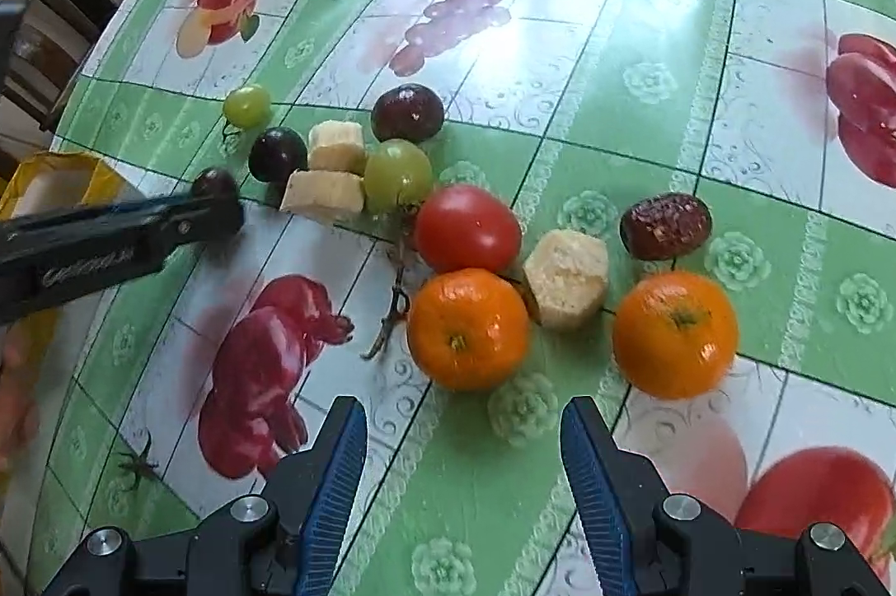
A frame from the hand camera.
If the red tomato at (466, 227) and the orange at (677, 331) swapped places, which way would the orange at (677, 331) have to move across the image, right or left?
a. left
b. right
Answer: a
Which way should the orange at (677, 331) be pushed to move it toward the nearest side edge of the photo, left or right?
a. left
b. right
Answer: b
Suppose the picture is drawn on a screen starting at its top row. Which shows up first, the red tomato at (466, 227) or the dark round fruit at (411, 112)?
a. the red tomato
b. the dark round fruit
Answer: b
